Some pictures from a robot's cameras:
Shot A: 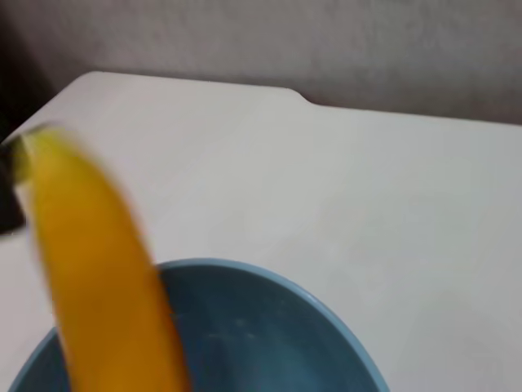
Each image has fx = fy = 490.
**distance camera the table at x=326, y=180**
0.416 meters

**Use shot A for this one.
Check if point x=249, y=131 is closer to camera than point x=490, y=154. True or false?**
False

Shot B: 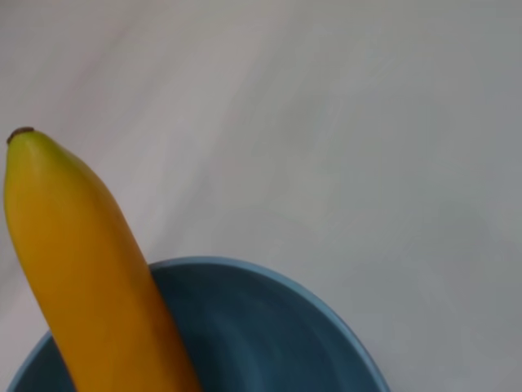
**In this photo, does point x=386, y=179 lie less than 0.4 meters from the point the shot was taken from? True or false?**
True

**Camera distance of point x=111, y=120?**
0.365 meters

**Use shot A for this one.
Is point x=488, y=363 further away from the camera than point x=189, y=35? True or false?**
False

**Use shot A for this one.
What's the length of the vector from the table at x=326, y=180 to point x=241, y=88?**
0.190 meters

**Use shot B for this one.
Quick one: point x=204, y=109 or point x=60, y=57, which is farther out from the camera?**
Point x=60, y=57

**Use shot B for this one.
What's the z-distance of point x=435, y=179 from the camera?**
0.268 meters

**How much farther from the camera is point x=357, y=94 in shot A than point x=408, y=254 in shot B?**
0.237 meters

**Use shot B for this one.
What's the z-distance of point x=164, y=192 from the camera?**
0.315 meters

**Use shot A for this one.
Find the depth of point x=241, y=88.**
0.553 meters

